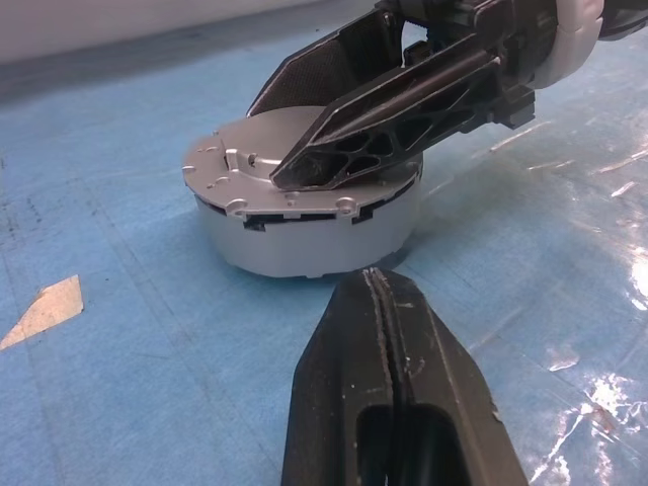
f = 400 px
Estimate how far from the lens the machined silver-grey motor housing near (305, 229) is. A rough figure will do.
5 in.
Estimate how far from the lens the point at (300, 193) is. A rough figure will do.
5 in.
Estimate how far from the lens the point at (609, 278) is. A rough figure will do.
6 in.
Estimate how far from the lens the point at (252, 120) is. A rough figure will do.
6 in.
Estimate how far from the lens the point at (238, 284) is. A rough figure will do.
6 in.
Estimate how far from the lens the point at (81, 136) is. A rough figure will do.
11 in.
